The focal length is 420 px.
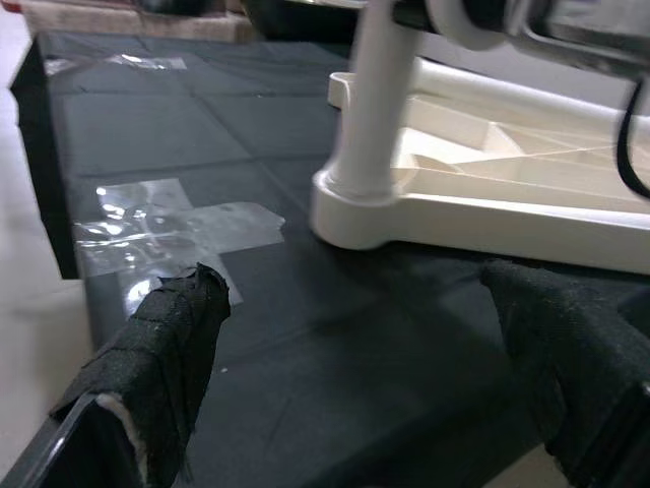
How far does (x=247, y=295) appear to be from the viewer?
22.6cm

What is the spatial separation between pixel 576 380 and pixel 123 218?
277mm

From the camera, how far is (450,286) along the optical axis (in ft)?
0.84

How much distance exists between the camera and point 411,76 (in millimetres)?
227

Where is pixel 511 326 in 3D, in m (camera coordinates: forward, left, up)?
(0.090, -0.041, -0.018)

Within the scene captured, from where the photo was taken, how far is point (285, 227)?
0.955 ft

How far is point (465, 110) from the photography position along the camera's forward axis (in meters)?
0.49

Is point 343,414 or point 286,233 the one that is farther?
point 286,233

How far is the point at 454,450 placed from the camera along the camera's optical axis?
18.8 centimetres

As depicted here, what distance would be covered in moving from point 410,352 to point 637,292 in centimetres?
16.7

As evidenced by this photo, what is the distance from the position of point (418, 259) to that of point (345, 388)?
122 mm

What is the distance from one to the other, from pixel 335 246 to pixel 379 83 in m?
0.11

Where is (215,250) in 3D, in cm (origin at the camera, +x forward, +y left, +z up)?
(25.7, 6.9, -0.4)

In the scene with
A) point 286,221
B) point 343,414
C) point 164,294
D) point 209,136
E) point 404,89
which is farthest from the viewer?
point 209,136

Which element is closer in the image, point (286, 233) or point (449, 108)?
point (286, 233)

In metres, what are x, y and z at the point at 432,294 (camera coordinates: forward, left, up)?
(0.246, -0.065, -0.030)

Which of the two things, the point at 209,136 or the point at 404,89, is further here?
the point at 209,136

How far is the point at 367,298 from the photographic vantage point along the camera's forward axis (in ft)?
0.77

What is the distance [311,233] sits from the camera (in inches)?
11.36

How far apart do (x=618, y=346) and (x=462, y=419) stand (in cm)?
13.8

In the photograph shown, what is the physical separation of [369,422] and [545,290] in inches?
4.41

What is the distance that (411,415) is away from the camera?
0.18 meters

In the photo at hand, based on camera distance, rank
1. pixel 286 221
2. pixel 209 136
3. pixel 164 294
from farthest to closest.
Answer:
1. pixel 209 136
2. pixel 286 221
3. pixel 164 294
